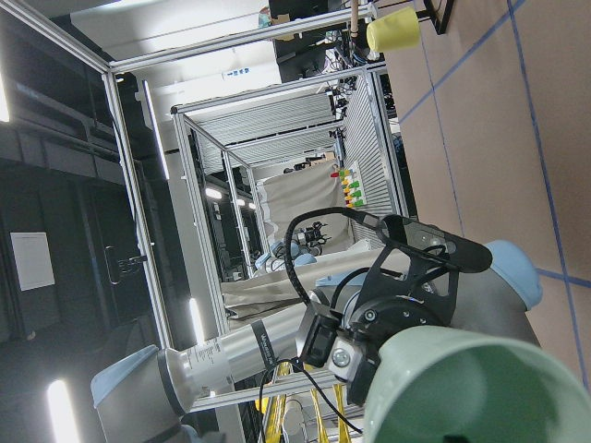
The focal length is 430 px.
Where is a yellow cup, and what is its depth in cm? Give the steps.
Pixel: (394, 31)
Edge pixels: (366, 35), (418, 24)
Size in the image = sqrt((418 - 366)**2 + (35 - 24)**2) = 53 px
Physical size ~ 9.7 cm
Distance = focal length * physical size / size in the image = 430 * 9.7 / 53 = 78.7 cm
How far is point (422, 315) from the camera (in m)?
0.336
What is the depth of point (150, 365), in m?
0.601
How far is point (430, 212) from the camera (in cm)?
127.0
